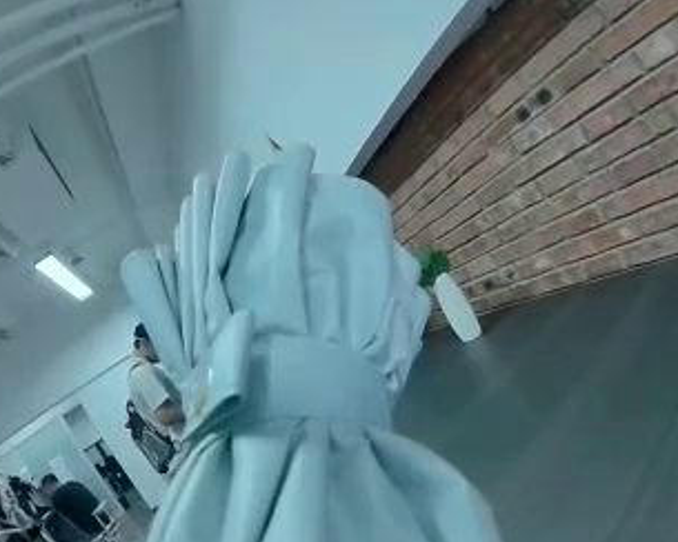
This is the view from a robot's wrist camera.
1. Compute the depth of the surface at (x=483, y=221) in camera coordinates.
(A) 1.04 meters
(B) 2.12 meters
(A)
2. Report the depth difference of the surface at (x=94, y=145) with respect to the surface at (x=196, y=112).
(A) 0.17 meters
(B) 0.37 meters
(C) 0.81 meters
(B)
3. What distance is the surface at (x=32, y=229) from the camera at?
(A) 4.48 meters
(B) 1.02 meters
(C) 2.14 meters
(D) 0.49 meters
(C)
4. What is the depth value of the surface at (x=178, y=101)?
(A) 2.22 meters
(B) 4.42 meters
(A)
